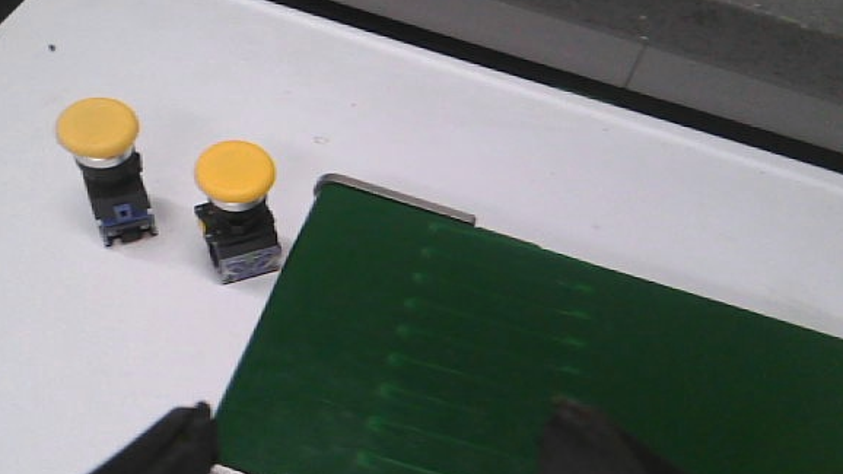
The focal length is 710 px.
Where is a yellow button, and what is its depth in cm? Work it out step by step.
Location: (96, 129)
Edges: (57, 128), (137, 128)
Size in the image = 137 - 57 = 80 px
Physical size ~ 3.7 cm
Distance from the camera = focal length * physical size / size in the image = 710 * 3.7 / 80 = 32.8 cm
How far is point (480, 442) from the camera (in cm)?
28.7
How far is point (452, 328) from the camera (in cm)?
31.4
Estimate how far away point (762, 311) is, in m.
0.423
